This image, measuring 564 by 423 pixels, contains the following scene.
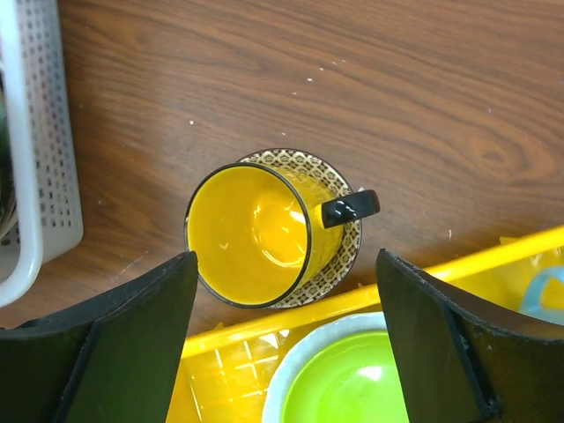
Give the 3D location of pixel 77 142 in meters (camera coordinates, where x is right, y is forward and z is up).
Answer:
(-0.202, 0.327, 0.071)

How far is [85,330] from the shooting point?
6.8cm

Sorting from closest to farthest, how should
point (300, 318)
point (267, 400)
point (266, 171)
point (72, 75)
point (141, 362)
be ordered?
point (141, 362)
point (266, 171)
point (300, 318)
point (267, 400)
point (72, 75)

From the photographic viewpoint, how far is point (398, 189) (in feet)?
1.00

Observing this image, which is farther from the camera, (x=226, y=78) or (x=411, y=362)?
(x=226, y=78)

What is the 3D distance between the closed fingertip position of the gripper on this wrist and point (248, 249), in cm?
12.9

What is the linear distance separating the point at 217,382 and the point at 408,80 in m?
0.32

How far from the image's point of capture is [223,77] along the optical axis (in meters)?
0.32

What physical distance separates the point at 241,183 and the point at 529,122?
0.845 feet

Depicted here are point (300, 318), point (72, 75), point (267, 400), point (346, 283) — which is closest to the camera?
point (300, 318)

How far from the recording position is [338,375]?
26.5 centimetres

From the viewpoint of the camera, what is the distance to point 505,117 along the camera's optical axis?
0.989ft

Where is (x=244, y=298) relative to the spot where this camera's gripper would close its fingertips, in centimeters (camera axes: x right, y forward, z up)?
(-2.6, 6.7, -3.3)

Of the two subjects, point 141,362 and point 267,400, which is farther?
point 267,400

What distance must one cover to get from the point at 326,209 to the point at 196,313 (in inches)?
7.24

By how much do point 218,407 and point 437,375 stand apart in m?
0.28

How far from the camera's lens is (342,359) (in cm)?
26.3

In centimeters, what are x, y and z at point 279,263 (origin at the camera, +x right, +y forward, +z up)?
(-0.8, 28.5, -3.9)

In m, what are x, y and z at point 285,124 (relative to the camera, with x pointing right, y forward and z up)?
(-0.004, 0.314, 0.083)

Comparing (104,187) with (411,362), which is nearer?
(411,362)

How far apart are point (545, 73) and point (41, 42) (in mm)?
428

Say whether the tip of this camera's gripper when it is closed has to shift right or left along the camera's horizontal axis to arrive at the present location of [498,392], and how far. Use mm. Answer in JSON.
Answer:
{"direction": "right", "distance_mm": 40}

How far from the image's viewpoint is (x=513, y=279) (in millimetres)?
290

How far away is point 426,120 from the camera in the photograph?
30.6 centimetres

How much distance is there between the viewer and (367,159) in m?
0.31

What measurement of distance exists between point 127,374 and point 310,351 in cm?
20.0

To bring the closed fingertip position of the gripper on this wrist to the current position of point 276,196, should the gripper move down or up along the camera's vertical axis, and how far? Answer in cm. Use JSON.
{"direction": "up", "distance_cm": 3.4}
